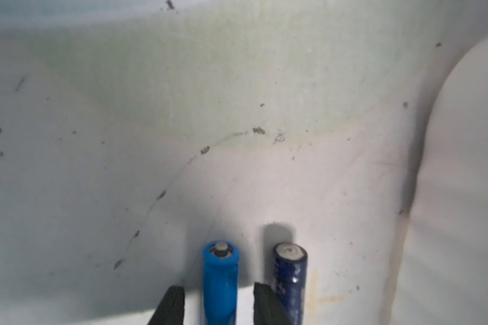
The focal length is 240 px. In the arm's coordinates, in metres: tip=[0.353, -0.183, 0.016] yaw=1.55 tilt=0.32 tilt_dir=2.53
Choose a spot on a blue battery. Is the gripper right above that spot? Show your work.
Blue battery: at (220, 254)
Going straight down, the gripper lands at: (219, 286)
Gap right in the image ≈ -0.001 m
Gap up in the image ≈ 0.016 m
Image right, in the arm's axes = (cos(yaw), sin(yaw)) = (cos(1.55), sin(1.55)) = (0.021, 1.000)
Image up, in the arm's axes = (-sin(yaw), cos(yaw)) = (-1.000, 0.021)
Move = gap right * image right + gap up * image up = -0.001 * (0.021, 1.000) + 0.016 * (-1.000, 0.021) = (-0.016, -0.001) m
New position = tip + move = (0.353, -0.183) + (-0.016, -0.001) = (0.337, -0.184) m
Distance to move = sqrt((-0.016)^2 + (-0.001)^2) = 0.016 m
Lined up (within 0.02 m)? 0.016 < 0.02, so yes
